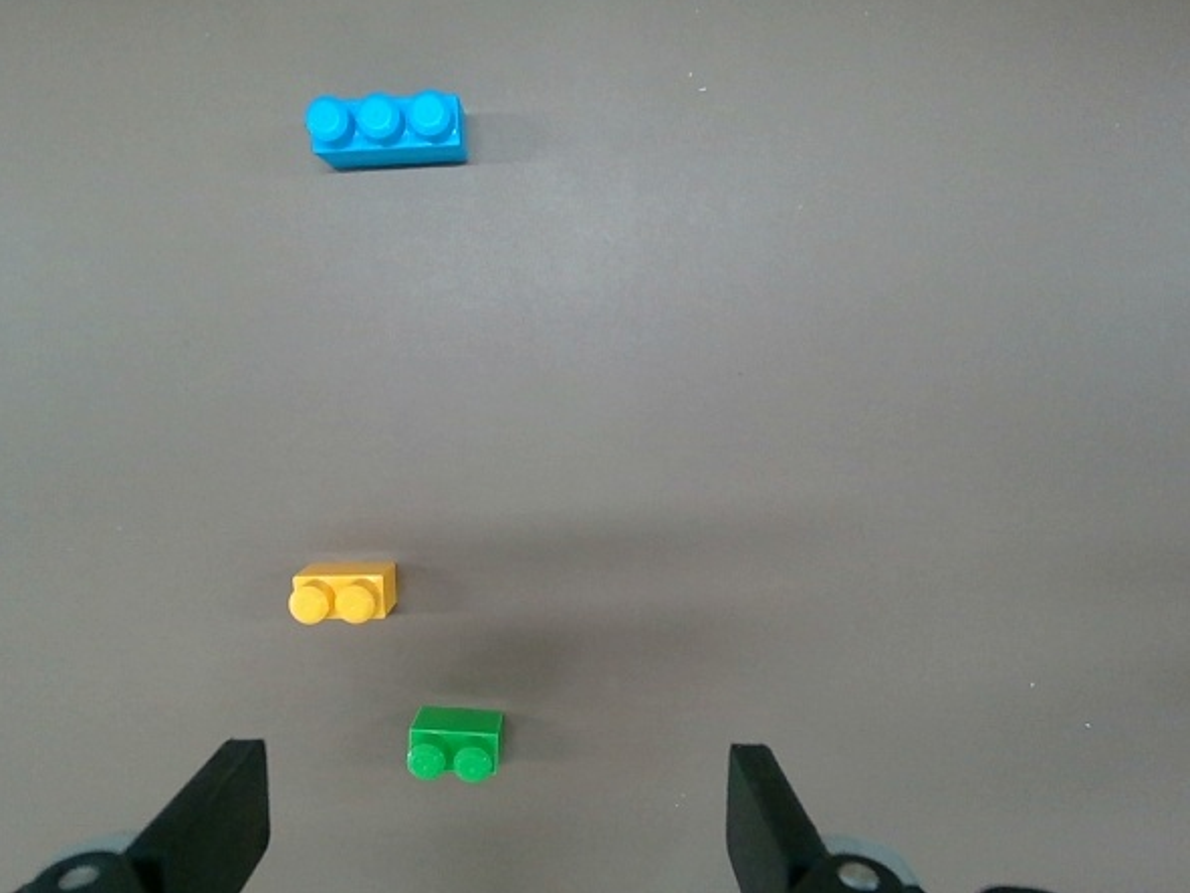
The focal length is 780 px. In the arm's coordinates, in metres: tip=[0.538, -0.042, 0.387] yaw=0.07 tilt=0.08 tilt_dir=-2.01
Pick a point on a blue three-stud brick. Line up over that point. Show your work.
Blue three-stud brick: at (386, 128)
Where the gripper would land: (559, 464)
Gap right in the picture ≈ -0.101 m
Gap up in the picture ≈ 0.219 m
Picture right, in the arm's axes = (cos(yaw), sin(yaw)) = (cos(0.07), sin(0.07)) = (0.998, 0.070)
Picture up, in the arm's axes = (-sin(yaw), cos(yaw)) = (-0.070, 0.998)
Move = gap right · picture right + gap up · picture up = -0.101 · (0.998, 0.070) + 0.219 · (-0.070, 0.998) = (-0.116, 0.211) m
Target = tip + move = (0.538, -0.042) + (-0.116, 0.211) = (0.422, 0.169) m
Distance to move = √((-0.116)² + 0.211²) = 0.241 m
Lined up to begin with (within 0.02 m)? 0.241 ≥ 0.02, so no
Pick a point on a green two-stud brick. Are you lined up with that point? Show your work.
Green two-stud brick: at (454, 740)
Where the gripper would land: (559, 464)
Gap right in the picture ≈ -0.074 m
Gap up in the picture ≈ -0.184 m
Picture right, in the arm's axes = (cos(yaw), sin(yaw)) = (cos(0.07), sin(0.07)) = (0.998, 0.070)
Picture up, in the arm's axes = (-sin(yaw), cos(yaw)) = (-0.070, 0.998)
Move = gap right · picture right + gap up · picture up = -0.074 · (0.998, 0.070) + (-0.184) · (-0.070, 0.998) = (-0.061, -0.189) m
Target = tip + move = (0.538, -0.042) + (-0.061, -0.189) = (0.477, -0.231) m
Distance to move = √((-0.061)² + (-0.189)²) = 0.199 m
Lined up (within 0.02 m)? 0.199 ≥ 0.02, so no
